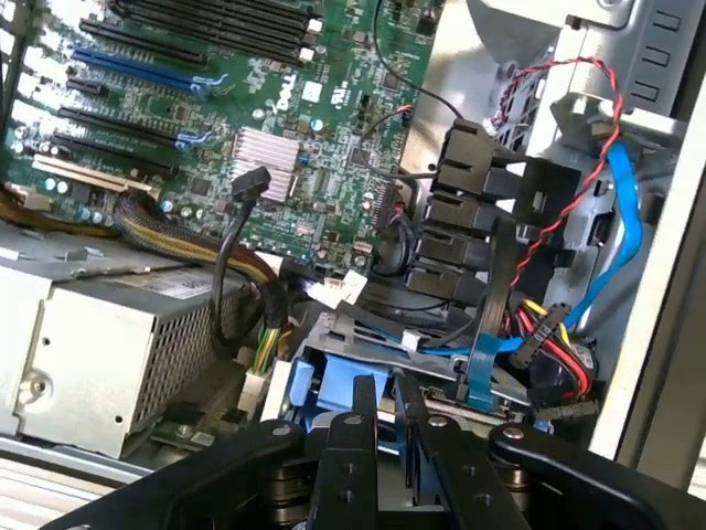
> please estimate depth for pixel column 573, row 152
23.8 centimeters
> Q: distance between pixel column 74, row 430 and pixel column 77, row 55?
27.3 centimeters
> Please report how much more distance separates the camera from pixel column 45, row 91 than from pixel column 587, row 389.
16.3 centimeters
> I'd like the distance from the camera to pixel column 77, row 55.
31.2 centimeters
> Pixel column 74, row 430 is less than 10 centimeters from camera, true?
no
